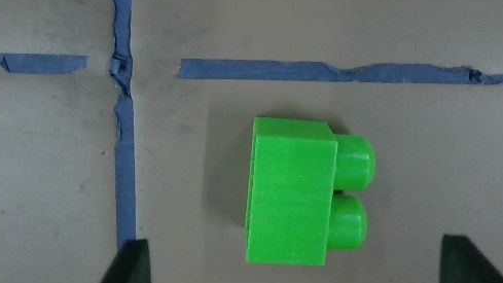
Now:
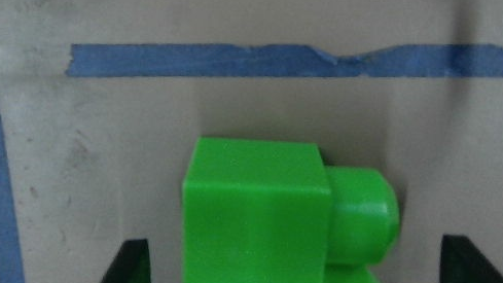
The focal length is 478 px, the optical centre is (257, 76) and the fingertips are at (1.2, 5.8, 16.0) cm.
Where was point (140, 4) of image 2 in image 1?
[224, 36]
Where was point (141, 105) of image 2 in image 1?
[220, 96]
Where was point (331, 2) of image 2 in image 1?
[337, 37]
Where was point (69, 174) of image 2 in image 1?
[172, 140]
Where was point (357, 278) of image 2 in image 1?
[351, 202]
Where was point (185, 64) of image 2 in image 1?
[249, 72]
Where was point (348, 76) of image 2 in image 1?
[346, 81]
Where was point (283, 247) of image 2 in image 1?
[309, 175]
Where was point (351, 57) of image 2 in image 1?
[348, 69]
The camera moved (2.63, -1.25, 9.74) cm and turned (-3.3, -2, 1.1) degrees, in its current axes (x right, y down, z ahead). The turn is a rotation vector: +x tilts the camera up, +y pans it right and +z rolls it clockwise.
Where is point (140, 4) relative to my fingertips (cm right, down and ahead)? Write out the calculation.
Same point in image 1: (224, 36)
Lens distortion: small
Corrected for the turn = (224, 36) rotated by (3.3, 2, -1.1) degrees = (240, 9)
Shift in x = 240 - 140 = 100 px
Pixels from centre = 240 - 257 = -17 px
Depth = (focal length * move right - pixels from centre * move ahead) / shift = (478 * 2.63 - (-17) * 9.74) / 100 = (1257.14 - (-165.58)) / 100 = 1422.72 / 100 = 14.2 cm
Right of the camera = (x - centre x) * depth / focal length = (140 - 257) * 14.2 / 478 = -3.5 cm
Down from the camera = (y - centre y) * depth / focal length = (4 - 76) * 14.2 / 478 = -2.1 cm
From the fingertips = (right, down, depth) - fingertips = (-3.5, -2.1, 14.2) - (1.2, 5.8, 16.0) = (-4.7, -7.9, -1.8) cm
Is that point where the fingertips would close? no
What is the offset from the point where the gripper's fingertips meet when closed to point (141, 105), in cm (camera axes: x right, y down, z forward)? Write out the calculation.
Same point in image 1: (220, 96)
Lens distortion: small
Corrected for the turn = (220, 96) rotated by (3.3, 2, -1.1) degrees = (237, 69)
Shift in x = 237 - 141 = 96 px
Pixels from centre = 237 - 257 = -20 px
Depth = (focal length * move right - pixels from centre * move ahead) / shift = (478 * 2.63 - (-20) * 9.74) / 96 = (1257.14 - (-194.8)) / 96 = 1451.94 / 96 = 15.1 cm
Right of the camera = (x - centre x) * depth / focal length = (141 - 257) * 15.1 / 478 = -3.7 cm
Down from the camera = (y - centre y) * depth / focal length = (105 - 76) * 15.1 / 478 = 0.9 cm
From the fingertips = (right, down, depth) - fingertips = (-3.7, 0.9, 15.1) - (1.2, 5.8, 16.0) = (-4.9, -4.9, -0.9) cm
Is that point where the fingertips would close? no
